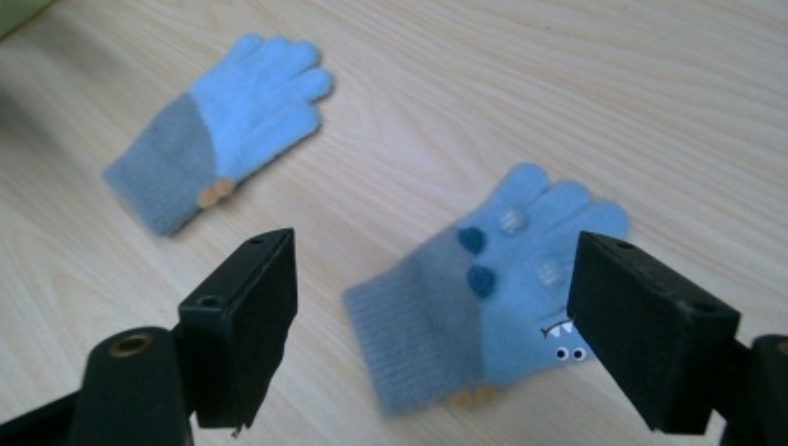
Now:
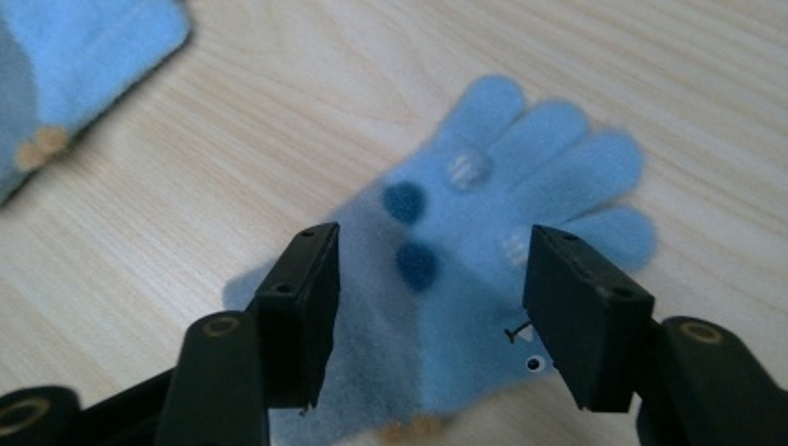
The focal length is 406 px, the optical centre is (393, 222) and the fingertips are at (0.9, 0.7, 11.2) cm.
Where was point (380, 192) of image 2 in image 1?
[454, 232]
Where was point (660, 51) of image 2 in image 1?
[636, 154]
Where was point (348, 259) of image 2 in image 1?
[431, 276]
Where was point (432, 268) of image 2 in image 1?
[491, 283]
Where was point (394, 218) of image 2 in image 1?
[465, 250]
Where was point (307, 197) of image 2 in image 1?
[398, 237]
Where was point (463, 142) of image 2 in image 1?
[510, 203]
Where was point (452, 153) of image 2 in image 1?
[503, 210]
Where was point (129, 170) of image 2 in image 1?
[268, 211]
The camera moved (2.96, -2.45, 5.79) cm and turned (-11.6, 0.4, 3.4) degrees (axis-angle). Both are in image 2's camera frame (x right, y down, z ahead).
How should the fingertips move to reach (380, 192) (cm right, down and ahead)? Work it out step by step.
Match in image 1: (454, 232)
Lens distortion: small
Corrected for the turn = (454, 232) rotated by (11.6, -0.4, -3.4) degrees = (450, 145)
Parallax in x = 450 − 380 = 70 px
Pixels from centre = 450 − 393 = 57 px
Depth = (focal length × move right − pixels from centre × move ahead) ÷ parallax = (406 × 2.96 − 57 × 5.79) ÷ 70 = (1201.76 − 330.03) ÷ 70 = 871.73 ÷ 70 = 12.5 cm
Right of the camera = (x − centre x) × depth ÷ focal length = (380 − 393) × 12.5 ÷ 406 = -0.4 cm
Down from the camera = (y − centre y) × depth ÷ focal length = (192 − 222) × 12.5 ÷ 406 = -0.9 cm
Offset = (right, down, depth) − fingertips = (-0.4, -0.9, 12.5) − (0.9, 0.7, 11.2) = (-1.3, -1.6, 1.3) cm
Is that point where the fingertips would close? no
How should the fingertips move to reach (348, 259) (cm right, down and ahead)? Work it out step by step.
Match in image 1: (431, 276)
Lens distortion: small
Corrected for the turn = (431, 276) rotated by (11.6, -0.4, -3.4) degrees = (429, 191)
Parallax in x = 429 − 348 = 81 px
Pixels from centre = 429 − 393 = 36 px
Depth = (focal length × move right − pixels from centre × move ahead) ÷ parallax = (406 × 2.96 − 36 × 5.79) ÷ 81 = (1201.76 − 208.44) ÷ 81 = 993.32 ÷ 81 = 12.3 cm
Right of the camera = (x − centre x) × depth ÷ focal length = (348 − 393) × 12.3 ÷ 406 = -1.4 cm
Down from the camera = (y − centre y) × depth ÷ focal length = (259 − 222) × 12.3 ÷ 406 = 1.1 cm
Offset = (right, down, depth) − fingertips = (-1.4, 1.1, 12.3) − (0.9, 0.7, 11.2) = (-2.3, 0.4, 1.1) cm
Is that point where the fingertips would close? maybe
